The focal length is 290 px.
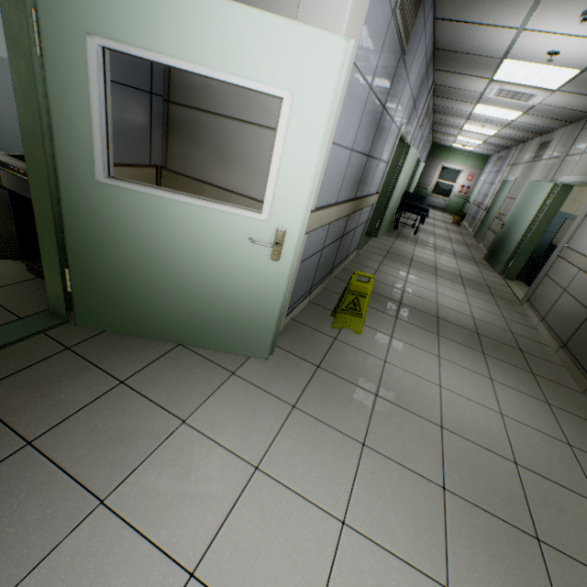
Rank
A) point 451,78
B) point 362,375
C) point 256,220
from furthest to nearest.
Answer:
point 451,78
point 362,375
point 256,220

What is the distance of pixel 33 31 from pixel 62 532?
2281 mm

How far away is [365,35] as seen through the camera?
1.95 m

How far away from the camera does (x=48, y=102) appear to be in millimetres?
1593

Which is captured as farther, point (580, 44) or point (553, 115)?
point (553, 115)

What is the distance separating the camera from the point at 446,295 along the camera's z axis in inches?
185

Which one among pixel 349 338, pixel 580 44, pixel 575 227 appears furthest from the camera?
pixel 575 227

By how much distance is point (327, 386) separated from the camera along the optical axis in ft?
7.39

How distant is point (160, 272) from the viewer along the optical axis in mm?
1964

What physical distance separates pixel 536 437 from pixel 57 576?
119 inches

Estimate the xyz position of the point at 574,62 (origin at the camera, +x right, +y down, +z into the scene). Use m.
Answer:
(3.64, -2.99, 3.80)

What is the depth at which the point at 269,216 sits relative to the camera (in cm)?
180

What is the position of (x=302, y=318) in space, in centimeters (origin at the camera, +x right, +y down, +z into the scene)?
(9, 26, 304)

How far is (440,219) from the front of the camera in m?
13.7

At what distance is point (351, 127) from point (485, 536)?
2854 millimetres

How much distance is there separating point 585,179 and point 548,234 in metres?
1.75

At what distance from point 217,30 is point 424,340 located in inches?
123

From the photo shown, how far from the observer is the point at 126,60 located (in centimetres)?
186

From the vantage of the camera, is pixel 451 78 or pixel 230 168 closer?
pixel 230 168

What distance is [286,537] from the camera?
1.34m

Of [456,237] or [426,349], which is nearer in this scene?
[426,349]

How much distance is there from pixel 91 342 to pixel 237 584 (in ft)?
5.64

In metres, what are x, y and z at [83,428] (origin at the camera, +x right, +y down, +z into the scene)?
(-1.11, 0.71, 1.55)
